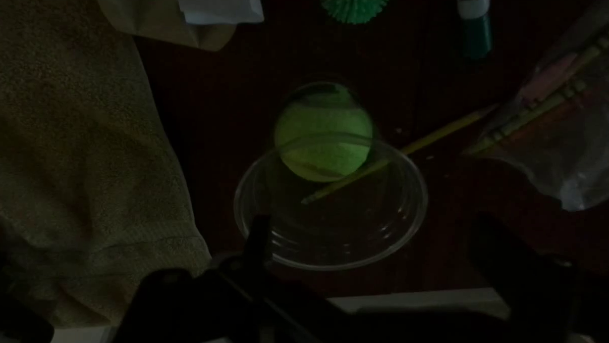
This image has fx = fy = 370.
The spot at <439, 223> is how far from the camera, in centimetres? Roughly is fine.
35 centimetres

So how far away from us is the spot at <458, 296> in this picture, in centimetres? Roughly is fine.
43 centimetres

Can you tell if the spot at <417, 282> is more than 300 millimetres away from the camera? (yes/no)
Yes

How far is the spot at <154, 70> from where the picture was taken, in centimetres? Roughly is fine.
24 centimetres

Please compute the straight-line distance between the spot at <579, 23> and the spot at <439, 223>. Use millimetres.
189 millimetres

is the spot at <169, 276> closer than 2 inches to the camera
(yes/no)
No

